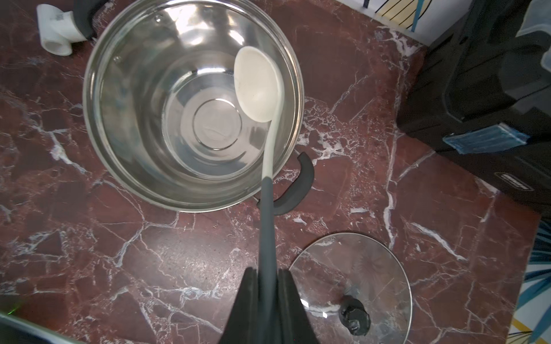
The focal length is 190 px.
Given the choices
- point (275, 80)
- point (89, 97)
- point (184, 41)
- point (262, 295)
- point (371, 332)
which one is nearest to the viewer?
point (262, 295)

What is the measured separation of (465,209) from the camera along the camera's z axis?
0.38 metres

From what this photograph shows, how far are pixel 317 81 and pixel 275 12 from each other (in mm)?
147

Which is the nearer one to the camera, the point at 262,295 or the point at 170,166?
the point at 262,295

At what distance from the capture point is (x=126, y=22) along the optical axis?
23.6 cm

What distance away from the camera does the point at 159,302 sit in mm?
328

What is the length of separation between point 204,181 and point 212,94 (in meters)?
0.15

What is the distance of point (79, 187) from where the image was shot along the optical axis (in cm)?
32.8

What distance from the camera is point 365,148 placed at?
1.211ft

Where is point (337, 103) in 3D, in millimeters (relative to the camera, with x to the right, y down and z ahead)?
(127, -116, 369)

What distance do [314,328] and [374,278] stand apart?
13.9 centimetres

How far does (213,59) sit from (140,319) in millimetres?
422

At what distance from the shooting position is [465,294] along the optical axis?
1.212 ft

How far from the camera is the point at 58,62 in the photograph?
0.34 m

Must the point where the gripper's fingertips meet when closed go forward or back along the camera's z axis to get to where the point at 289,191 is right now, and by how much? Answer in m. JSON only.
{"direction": "forward", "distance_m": 0.137}

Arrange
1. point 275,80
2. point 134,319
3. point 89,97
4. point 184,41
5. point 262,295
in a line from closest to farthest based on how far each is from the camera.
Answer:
point 262,295
point 275,80
point 89,97
point 184,41
point 134,319

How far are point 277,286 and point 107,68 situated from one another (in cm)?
30.3

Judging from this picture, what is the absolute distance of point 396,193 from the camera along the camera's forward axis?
369 mm

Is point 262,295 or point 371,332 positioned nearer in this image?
point 262,295

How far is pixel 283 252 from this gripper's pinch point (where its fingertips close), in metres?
0.27

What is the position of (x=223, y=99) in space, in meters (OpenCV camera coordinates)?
(-0.085, -0.118, 0.350)

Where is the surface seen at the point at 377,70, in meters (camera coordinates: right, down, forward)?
(0.210, -0.181, 0.379)

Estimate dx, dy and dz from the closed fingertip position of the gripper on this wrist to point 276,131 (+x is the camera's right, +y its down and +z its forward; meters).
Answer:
(0.004, -0.081, 0.071)

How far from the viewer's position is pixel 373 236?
36.2 centimetres

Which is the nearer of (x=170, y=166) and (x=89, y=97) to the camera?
(x=89, y=97)

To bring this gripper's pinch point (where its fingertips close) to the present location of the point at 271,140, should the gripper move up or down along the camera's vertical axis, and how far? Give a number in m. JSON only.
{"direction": "up", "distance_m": 0.072}

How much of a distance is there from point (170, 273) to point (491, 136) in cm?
51.4
